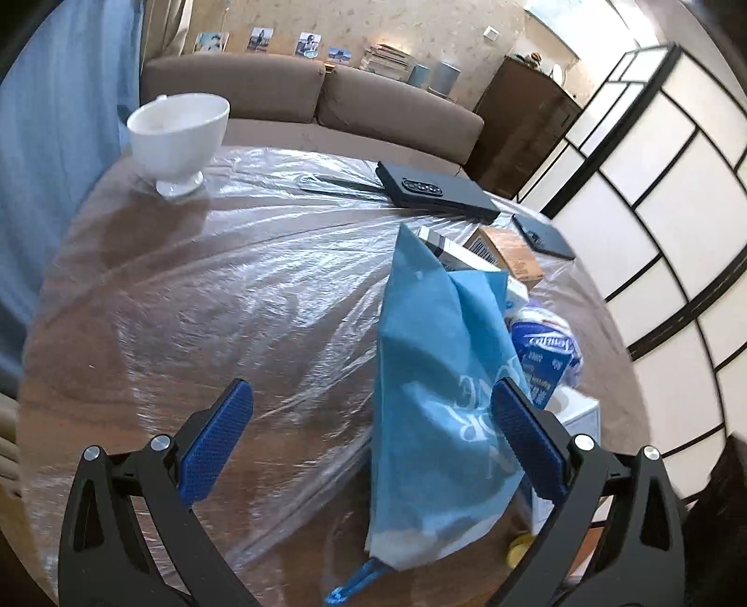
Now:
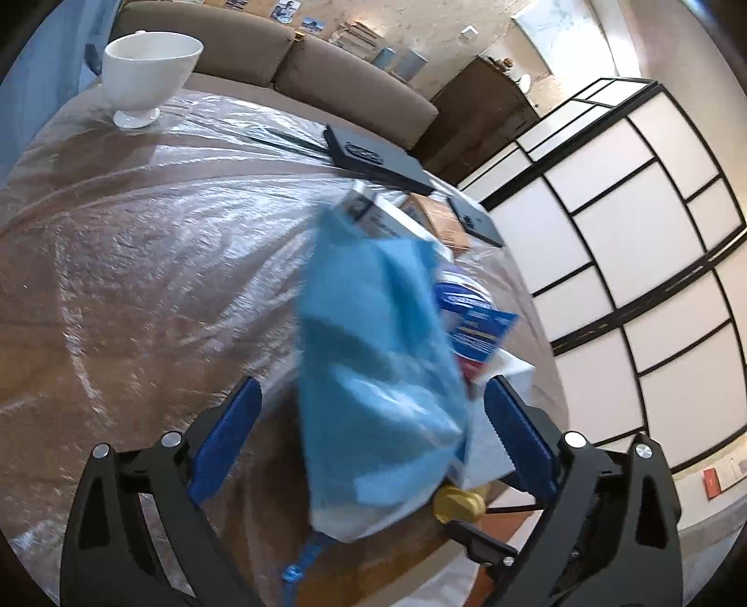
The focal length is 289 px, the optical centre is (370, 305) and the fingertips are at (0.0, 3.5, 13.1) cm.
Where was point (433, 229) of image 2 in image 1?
[505, 264]
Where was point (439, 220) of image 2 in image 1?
[510, 252]
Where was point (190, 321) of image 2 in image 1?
[266, 396]
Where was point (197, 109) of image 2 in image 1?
[241, 167]
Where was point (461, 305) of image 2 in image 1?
[541, 348]
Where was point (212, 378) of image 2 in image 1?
[292, 450]
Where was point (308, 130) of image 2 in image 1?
[360, 170]
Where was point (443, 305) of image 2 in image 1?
[522, 348]
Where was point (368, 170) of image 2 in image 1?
[429, 204]
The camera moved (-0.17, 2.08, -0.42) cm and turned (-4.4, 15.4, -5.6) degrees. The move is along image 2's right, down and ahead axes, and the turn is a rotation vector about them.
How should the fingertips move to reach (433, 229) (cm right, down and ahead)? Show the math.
Match in image 1: (505, 264)
Lens distortion: too large to triangulate
Depth by eye ≈ 22.3 cm
Right of the camera ≈ 5.1 cm
Down from the camera ≈ -6.2 cm
From the fingertips = (right, down, depth) − fingertips = (5.1, -6.2, 22.3) − (0.0, 3.5, 13.1) = (5.1, -9.7, 9.2) cm
Between the fingers? no
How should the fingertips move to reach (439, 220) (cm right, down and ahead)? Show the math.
Match in image 1: (510, 252)
Lens distortion: large, but it has little effect on this depth
With the camera's turn undone = (510, 252) rotated by (4.4, -15.4, 5.6) degrees = (430, 244)
Shift in y = 244 − 220 = 24 px
Pixels from centre = 244 − 305 = -61 px
Depth = (focal length × move down − pixels from centre × move ahead) ÷ shift = (289 × 2.08 − (-61) × (-0.42)) ÷ 24 = (601.12 − 25.62) ÷ 24 = 575.5 ÷ 24 = 24.0 cm
Right of the camera ≈ 6.1 cm
Down from the camera ≈ -7.5 cm
From the fingertips = (right, down, depth) − fingertips = (6.1, -7.5, 24.0) − (0.0, 3.5, 13.1) = (6.1, -11.0, 10.9) cm
Between the fingers? no
